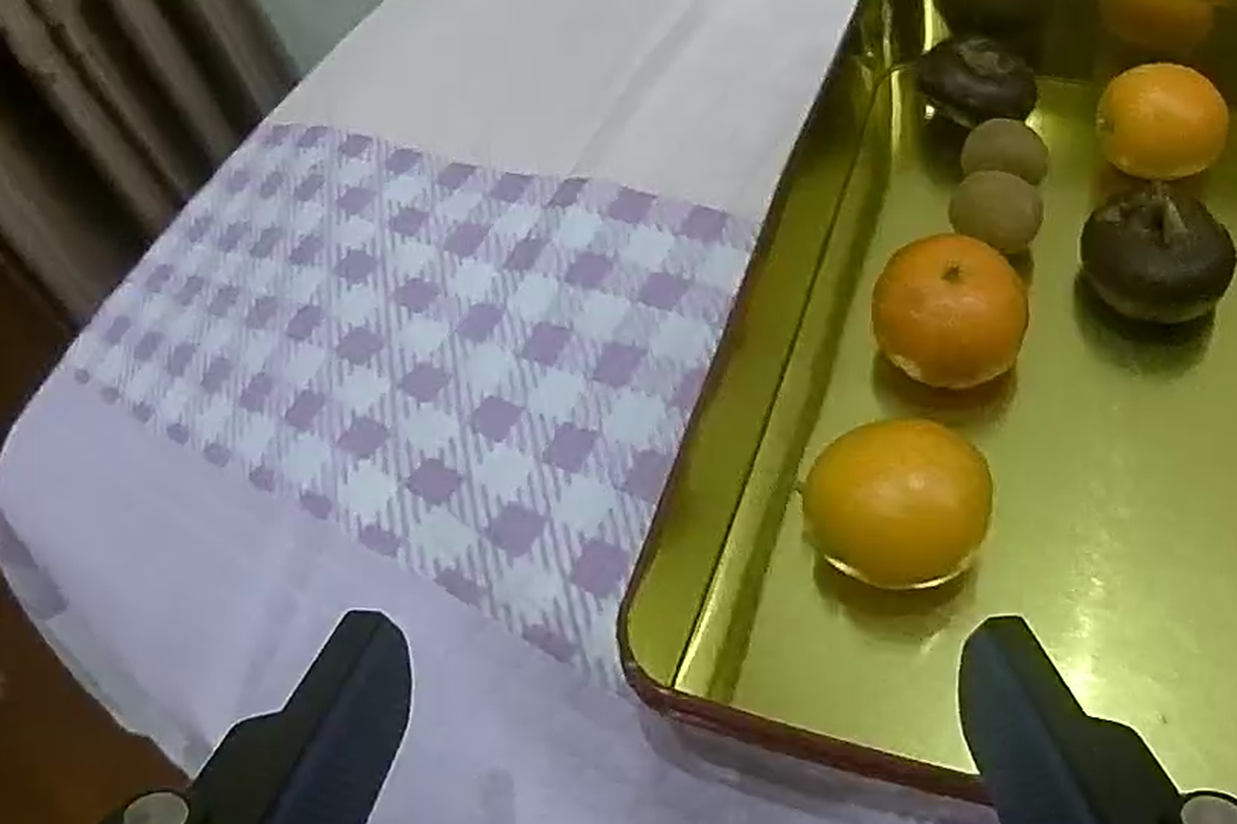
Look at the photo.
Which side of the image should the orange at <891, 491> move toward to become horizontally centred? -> Left.
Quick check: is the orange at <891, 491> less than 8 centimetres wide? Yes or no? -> Yes.
